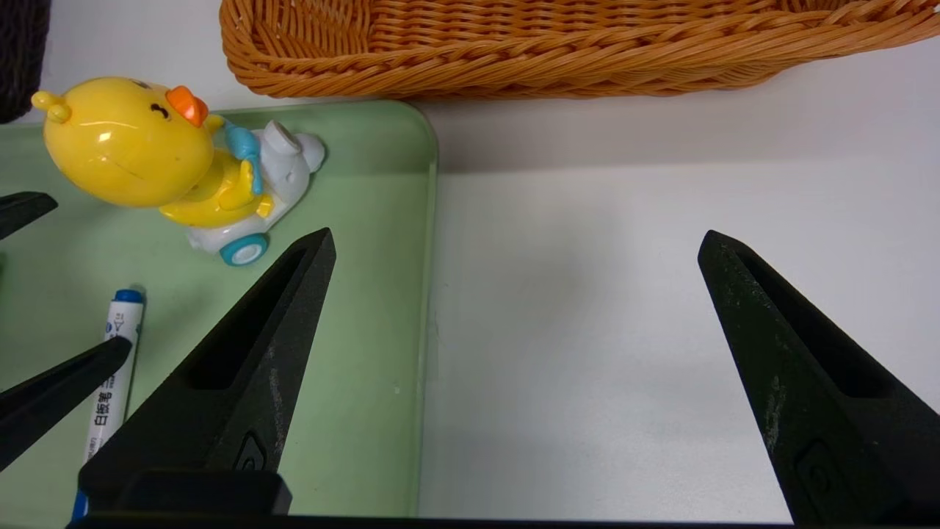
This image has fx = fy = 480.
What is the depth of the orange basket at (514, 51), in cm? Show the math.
Physical size ~ 25.5 cm
Edge pixels: (223, 49), (880, 49)
Apparent size = 880 - 223 = 657 px
Distance = focal length * physical size / apparent size = 480 * 25.5 / 657 = 18.6 cm
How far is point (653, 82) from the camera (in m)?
0.240
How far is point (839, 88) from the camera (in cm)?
24.7
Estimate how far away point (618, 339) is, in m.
0.240
